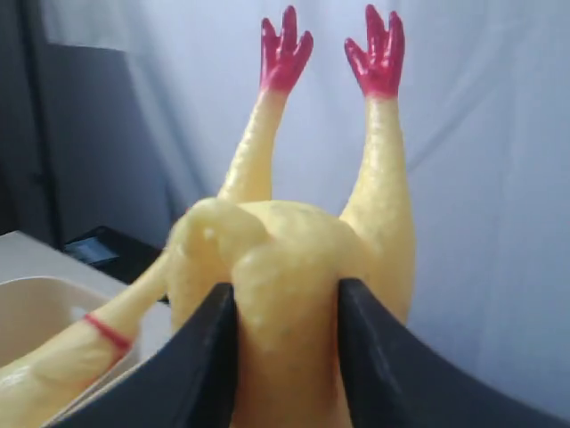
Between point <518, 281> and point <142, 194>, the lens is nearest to point <518, 281>.
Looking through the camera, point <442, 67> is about 465 mm away.
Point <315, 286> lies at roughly 107 mm from the camera.
